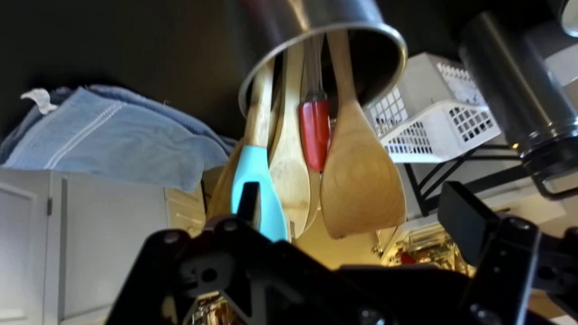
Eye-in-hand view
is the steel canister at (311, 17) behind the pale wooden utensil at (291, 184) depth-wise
No.
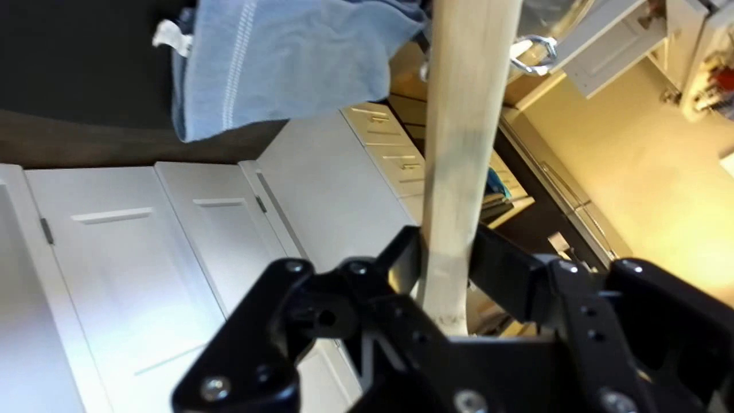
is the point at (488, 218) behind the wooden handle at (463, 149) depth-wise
Yes.
